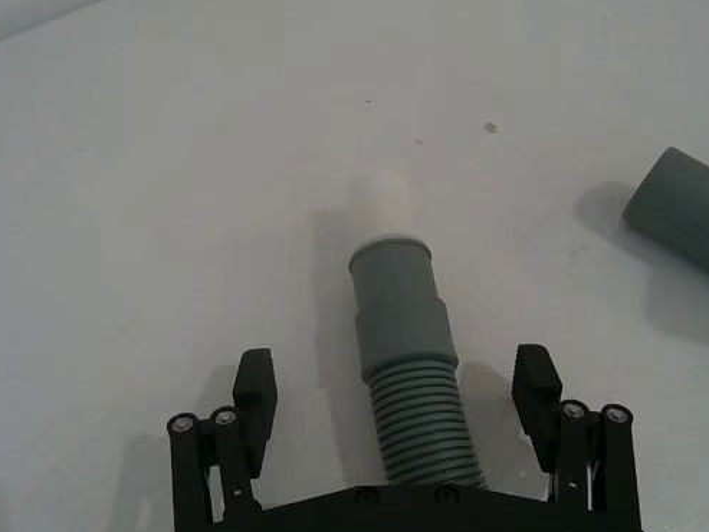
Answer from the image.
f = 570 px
(1) what depth is the spot at pixel (248, 331) at
Solution: 14.5cm
(2) How far from the camera would you say the spot at pixel (643, 248) is?
Solution: 17.8cm
(3) What is the Euclidean distance between the spot at pixel (42, 388) and the spot at pixel (614, 301)?
Solution: 15.5cm
